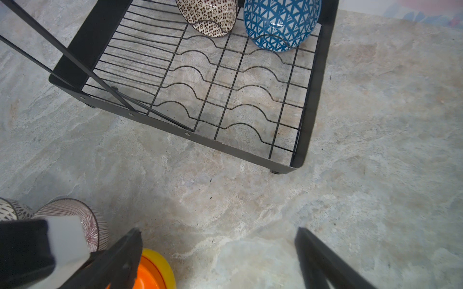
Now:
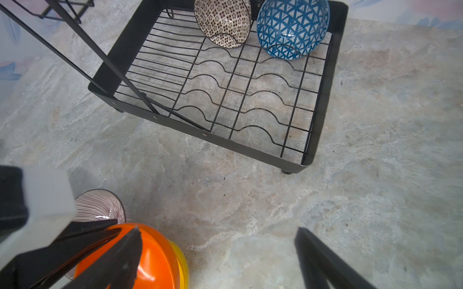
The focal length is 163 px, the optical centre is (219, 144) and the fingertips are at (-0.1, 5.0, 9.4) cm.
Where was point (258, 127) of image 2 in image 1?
[245, 124]
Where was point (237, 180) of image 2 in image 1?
[224, 181]
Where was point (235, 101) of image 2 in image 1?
[221, 96]
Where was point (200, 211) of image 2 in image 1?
[185, 216]
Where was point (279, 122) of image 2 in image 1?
[268, 119]
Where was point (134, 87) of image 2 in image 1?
[103, 81]
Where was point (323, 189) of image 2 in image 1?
[312, 188]
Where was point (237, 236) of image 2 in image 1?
[225, 241]
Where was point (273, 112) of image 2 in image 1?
[261, 108]
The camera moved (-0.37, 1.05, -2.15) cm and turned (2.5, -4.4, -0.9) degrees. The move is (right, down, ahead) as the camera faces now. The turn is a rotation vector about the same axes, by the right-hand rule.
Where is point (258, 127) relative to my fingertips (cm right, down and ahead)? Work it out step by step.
Same point in image 1: (245, 124)
Lens distortion: small
Corrected for the turn = (245, 124) rotated by (-2.5, 4.4, 0.9) degrees = (258, 131)
Disparity in y = 131 − 127 = 4 px, too small to triangulate
Estimated depth ≈ 29.7 cm
Right of the camera ≈ 7.1 cm
Down from the camera ≈ -2.9 cm
Offset = (right, down, depth) − fingertips = (7.1, -2.9, 29.7) − (-0.1, 5.0, 9.4) = (7.2, -7.9, 20.3) cm
Between the fingers? no
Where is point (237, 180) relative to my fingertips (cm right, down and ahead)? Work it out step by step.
Same point in image 1: (224, 181)
Lens distortion: small
Corrected for the turn = (224, 181) rotated by (-2.5, 4.4, 0.9) degrees = (236, 189)
Disparity in y = 189 − 180 = 9 px, too small to triangulate
Estimated depth ≈ 28.4 cm
Right of the camera ≈ 3.1 cm
Down from the camera ≈ 5.9 cm
Offset = (right, down, depth) − fingertips = (3.1, 5.9, 28.4) − (-0.1, 5.0, 9.4) = (3.2, 0.9, 19.0) cm
Between the fingers? no
